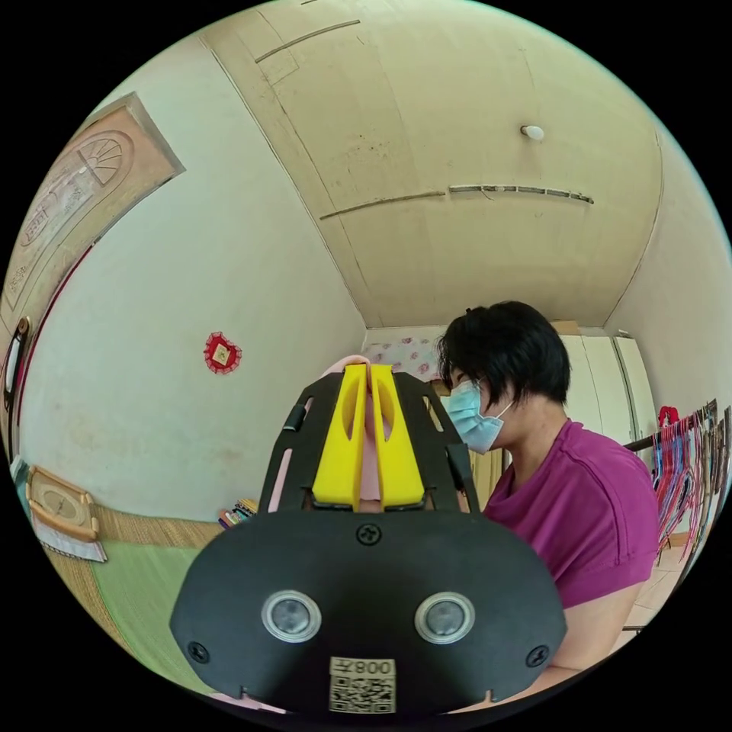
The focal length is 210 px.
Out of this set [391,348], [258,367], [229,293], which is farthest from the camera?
[391,348]

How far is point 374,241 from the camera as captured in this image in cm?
224.1

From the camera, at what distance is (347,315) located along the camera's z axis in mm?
3071

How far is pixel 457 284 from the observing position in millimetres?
2451

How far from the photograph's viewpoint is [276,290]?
1825 millimetres

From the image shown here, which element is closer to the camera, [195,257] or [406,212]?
[195,257]

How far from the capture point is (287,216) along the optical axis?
5.895ft

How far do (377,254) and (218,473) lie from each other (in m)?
2.752

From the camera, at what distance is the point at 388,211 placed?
6.265 feet

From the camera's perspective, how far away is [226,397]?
1.407 metres

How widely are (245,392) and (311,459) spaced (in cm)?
182.0

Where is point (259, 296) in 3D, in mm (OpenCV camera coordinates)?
(-975, -663, 1662)

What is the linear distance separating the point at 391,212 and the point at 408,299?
120.0 centimetres

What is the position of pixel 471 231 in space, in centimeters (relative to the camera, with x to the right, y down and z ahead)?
(107.7, -151.0, 184.4)

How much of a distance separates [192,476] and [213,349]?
3.027 feet

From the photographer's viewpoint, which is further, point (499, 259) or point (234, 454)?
point (499, 259)

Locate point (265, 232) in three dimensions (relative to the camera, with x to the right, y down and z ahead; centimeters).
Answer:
(-98.2, -131.1, 160.3)

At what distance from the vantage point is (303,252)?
211.6 cm

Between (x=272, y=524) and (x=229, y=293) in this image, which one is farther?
(x=229, y=293)

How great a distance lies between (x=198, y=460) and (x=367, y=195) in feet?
9.284

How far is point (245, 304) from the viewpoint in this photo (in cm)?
153.7

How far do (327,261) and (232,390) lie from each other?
197.6cm

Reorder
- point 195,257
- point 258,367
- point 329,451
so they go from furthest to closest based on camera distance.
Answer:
point 258,367
point 195,257
point 329,451
